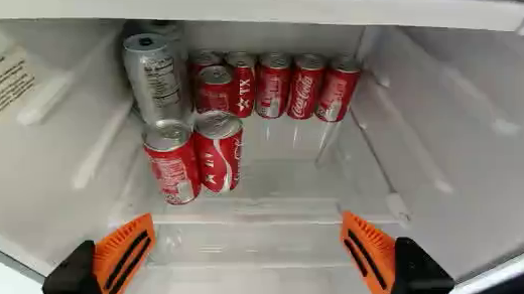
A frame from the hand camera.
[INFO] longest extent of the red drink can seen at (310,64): 110 mm
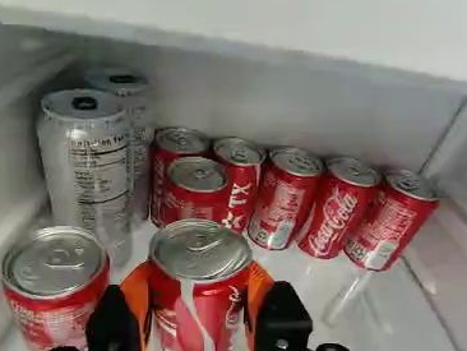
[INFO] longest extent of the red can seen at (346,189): 111 mm
